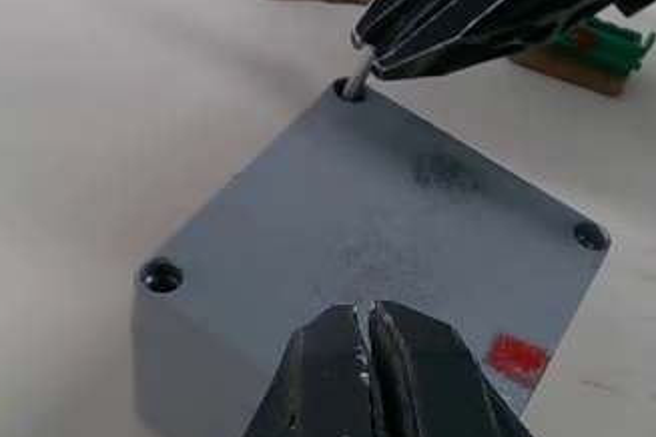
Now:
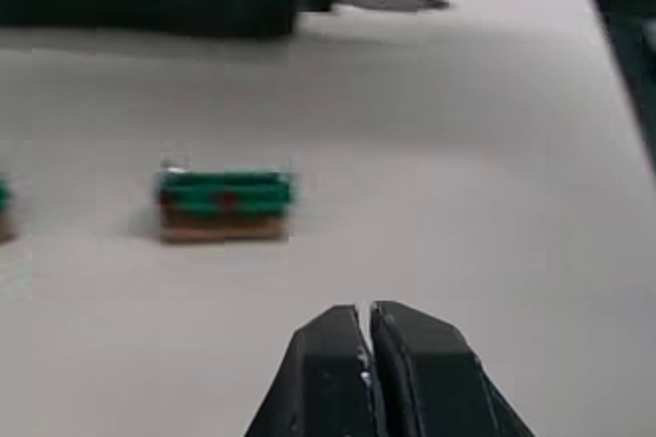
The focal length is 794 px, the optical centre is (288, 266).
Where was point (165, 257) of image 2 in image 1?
[513, 72]
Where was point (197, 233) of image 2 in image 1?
[541, 62]
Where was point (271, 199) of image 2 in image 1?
[624, 56]
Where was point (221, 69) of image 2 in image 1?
out of view
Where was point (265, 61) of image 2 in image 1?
out of view
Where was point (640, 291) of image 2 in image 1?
out of view
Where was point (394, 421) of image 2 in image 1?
on the gripper
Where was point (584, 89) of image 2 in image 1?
out of view
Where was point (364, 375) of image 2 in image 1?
on the gripper
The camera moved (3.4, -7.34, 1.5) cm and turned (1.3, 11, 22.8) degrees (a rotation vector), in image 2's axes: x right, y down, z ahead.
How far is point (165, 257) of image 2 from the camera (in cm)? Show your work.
Match in image 1: (513, 72)
Lens distortion: small
With the camera's turn undone = (513, 72) rotated by (-1.3, -11, -22.8) degrees = (273, 55)
Parallax in y = 55 - 257 = -202 px
Pixels from centre = 55 - 266 = -211 px
Depth = (focal length * move down - pixels from centre * move ahead) / parallax = (794 * (-7.34) - (-211) * 1.5) / (-202) = (-5827.96 - (-316.5)) / (-202) = -5511.46 / (-202) = 27.3 cm
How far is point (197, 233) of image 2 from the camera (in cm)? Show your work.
Match in image 1: (541, 62)
Lens distortion: small
With the camera's turn undone = (541, 62) rotated by (-1.3, -11, -22.8) degrees = (294, 37)
Parallax in y = 37 - 233 = -196 px
Pixels from centre = 37 - 266 = -229 px
Depth = (focal length * move down - pixels from centre * move ahead) / parallax = (794 * (-7.34) - (-229) * 1.5) / (-196) = (-5827.96 - (-343.5)) / (-196) = -5484.46 / (-196) = 28.0 cm
